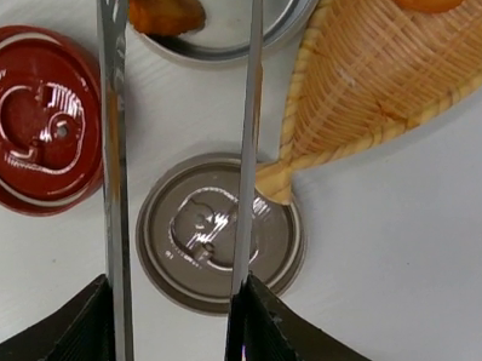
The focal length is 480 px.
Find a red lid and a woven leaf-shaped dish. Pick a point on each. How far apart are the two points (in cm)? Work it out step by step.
Red lid: at (24, 93), depth ≈ 30.1 cm
Woven leaf-shaped dish: at (383, 67), depth ≈ 28.4 cm
Difference across the image ≈ 22.2 cm
Depth difference = 30.1 - 28.4 = 1.7 cm
Distance = √(difference across the image² + depth difference²) = √(22.2² + 1.7²) = 22.3 cm
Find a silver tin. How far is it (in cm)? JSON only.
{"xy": [185, 217], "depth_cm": 33.2}
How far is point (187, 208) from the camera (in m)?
0.329
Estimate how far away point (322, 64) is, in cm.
27.5
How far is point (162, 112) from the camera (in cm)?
31.3
